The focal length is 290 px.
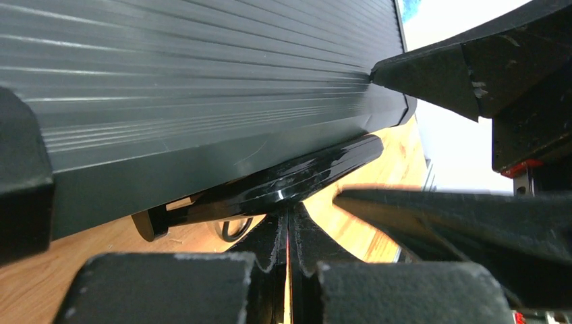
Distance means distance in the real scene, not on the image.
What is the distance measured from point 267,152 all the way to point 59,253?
0.342 ft

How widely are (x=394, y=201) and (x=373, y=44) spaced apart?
125 mm

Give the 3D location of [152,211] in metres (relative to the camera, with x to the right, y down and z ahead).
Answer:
(-0.051, 0.017, 0.107)

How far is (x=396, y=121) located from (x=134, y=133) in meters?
0.21

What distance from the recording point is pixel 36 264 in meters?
0.12

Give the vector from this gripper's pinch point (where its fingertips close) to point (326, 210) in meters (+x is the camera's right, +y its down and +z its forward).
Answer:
(0.039, 0.031, 0.156)

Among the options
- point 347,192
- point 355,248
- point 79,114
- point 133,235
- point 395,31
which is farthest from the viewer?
point 355,248

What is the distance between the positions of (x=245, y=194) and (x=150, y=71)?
5.0 cm

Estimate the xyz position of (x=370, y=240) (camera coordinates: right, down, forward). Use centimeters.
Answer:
(10.5, 10.0, 38.4)

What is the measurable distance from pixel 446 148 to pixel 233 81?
2.618 ft

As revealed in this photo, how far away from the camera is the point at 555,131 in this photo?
12.4 cm

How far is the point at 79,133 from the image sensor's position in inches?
1.92

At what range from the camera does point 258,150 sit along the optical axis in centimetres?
9.1

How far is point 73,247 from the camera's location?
0.13 meters

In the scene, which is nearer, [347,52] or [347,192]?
[347,192]

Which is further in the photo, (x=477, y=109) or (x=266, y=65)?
(x=477, y=109)

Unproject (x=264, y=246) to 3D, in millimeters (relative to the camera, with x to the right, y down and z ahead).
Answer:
(-7, 23, 82)

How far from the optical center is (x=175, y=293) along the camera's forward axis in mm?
31

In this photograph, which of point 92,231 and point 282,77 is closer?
point 282,77

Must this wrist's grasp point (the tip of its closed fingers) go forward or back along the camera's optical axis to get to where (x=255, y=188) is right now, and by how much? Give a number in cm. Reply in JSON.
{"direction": "back", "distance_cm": 5.0}

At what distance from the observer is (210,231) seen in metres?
0.19

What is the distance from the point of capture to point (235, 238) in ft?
0.65

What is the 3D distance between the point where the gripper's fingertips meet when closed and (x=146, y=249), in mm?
79

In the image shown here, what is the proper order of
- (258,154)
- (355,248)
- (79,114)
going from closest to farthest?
(79,114) → (258,154) → (355,248)

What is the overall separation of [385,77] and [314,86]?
0.07 m

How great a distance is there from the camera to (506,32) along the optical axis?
0.413 ft

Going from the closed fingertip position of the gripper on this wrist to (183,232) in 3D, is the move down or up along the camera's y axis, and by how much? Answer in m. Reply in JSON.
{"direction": "down", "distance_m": 0.022}
